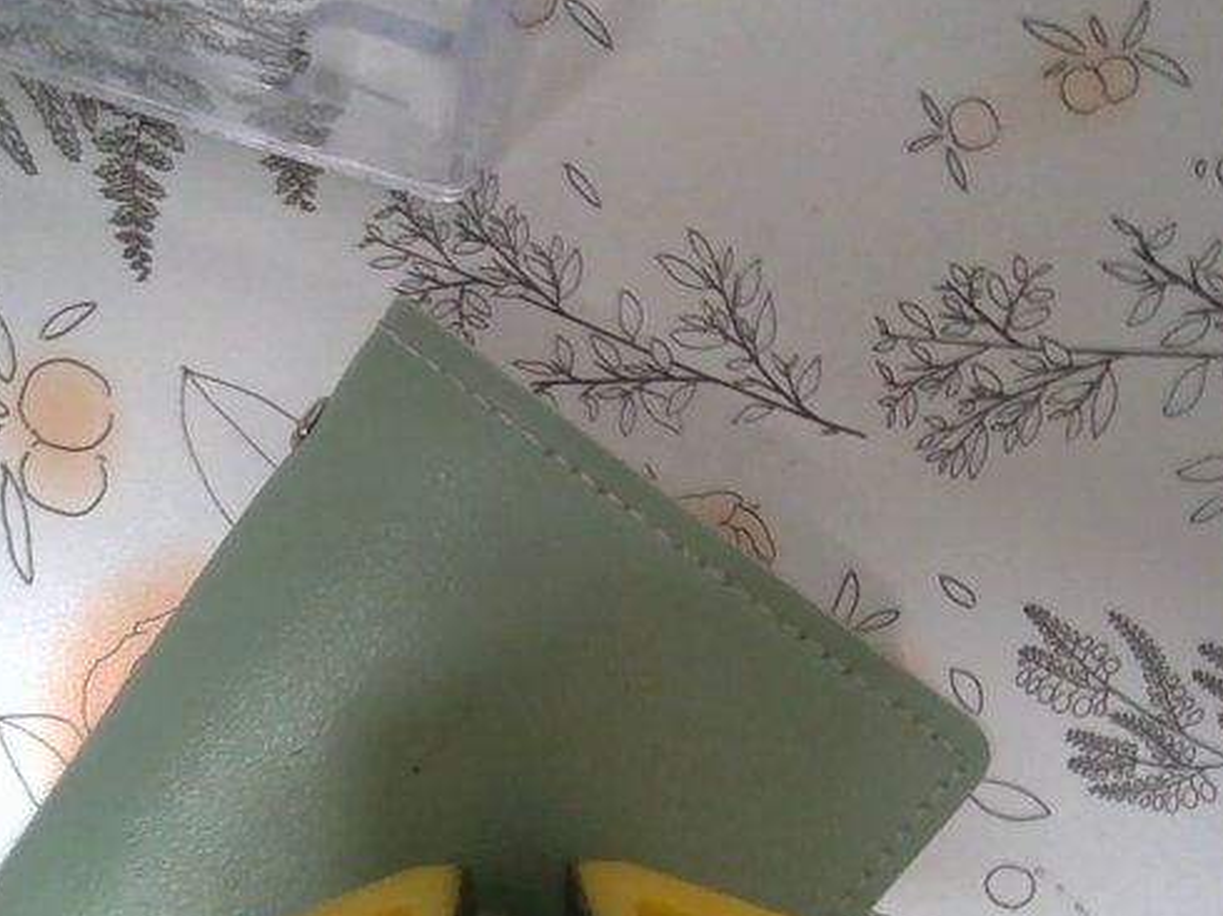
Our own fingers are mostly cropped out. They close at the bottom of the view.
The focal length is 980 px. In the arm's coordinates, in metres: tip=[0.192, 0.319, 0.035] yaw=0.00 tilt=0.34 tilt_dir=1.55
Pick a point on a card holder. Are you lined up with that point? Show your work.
Card holder: pixel (455, 764)
Going straight down, the gripper lands at: (521, 907)
Offset right in the image ≈ -0.006 m
Offset up in the image ≈ 0.014 m
Image right, in the arm's axes = (cos(yaw), sin(yaw)) = (cos(0.00), sin(0.00)) = (1.000, 0.000)
Image up, in the arm's axes = (-sin(yaw), cos(yaw)) = (0.000, 1.000)
Move = offset right · image right + offset up · image up = -0.006 · (1.000, 0.000) + 0.014 · (0.000, 1.000) = (-0.006, 0.014) m
Goal = tip + move = (0.192, 0.319) + (-0.006, 0.014) = (0.186, 0.333) m
Length of the move = √((-0.006)² + 0.014²) = 0.015 m
Lined up (within 0.02 m)? 0.015 < 0.02, so yes
